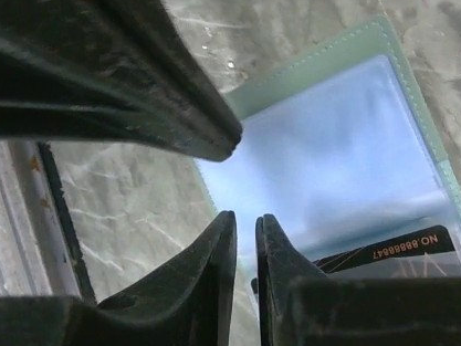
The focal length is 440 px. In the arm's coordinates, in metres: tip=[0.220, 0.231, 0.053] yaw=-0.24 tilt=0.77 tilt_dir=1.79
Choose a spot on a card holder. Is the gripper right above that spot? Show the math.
Card holder: pixel (338, 155)
Where the gripper would land: (290, 191)
Offset right in the picture ≈ 0.020 m
Offset up in the picture ≈ 0.017 m
Picture right, in the arm's axes = (cos(yaw), sin(yaw)) = (cos(-0.24), sin(-0.24)) = (0.971, -0.238)
Picture up, in the arm's axes = (-sin(yaw), cos(yaw)) = (0.238, 0.971)
Move = offset right × picture right + offset up × picture up = 0.020 × (0.971, -0.238) + 0.017 × (0.238, 0.971) = (0.023, 0.012) m
New position = tip + move = (0.220, 0.231) + (0.023, 0.012) = (0.243, 0.243) m
Length of the move = √(0.023² + 0.012²) = 0.026 m
Lined up (within 0.02 m)? 0.026 ≥ 0.02, so no
